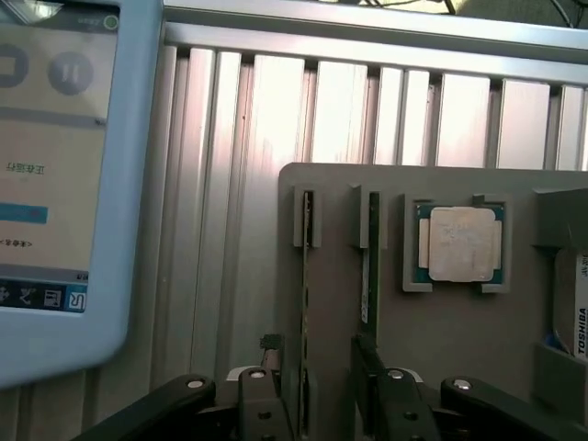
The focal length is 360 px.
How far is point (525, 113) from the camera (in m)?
0.23
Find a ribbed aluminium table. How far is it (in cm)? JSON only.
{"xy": [441, 120], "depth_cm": 22.7}
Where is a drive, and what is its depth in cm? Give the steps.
Position in the image: (578, 313)
Endpoints: (570, 247), (570, 354)
Size in the image = 354 - 247 = 107 px
True size: about 6.0 cm
Depth = focal length * true size / size in the image = 360 * 6.0 / 107 = 20.2 cm
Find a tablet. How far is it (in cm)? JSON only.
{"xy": [55, 165], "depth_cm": 18.6}
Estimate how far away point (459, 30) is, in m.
0.23
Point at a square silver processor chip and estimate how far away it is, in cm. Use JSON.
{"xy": [459, 243], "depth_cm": 20.7}
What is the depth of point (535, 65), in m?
0.23
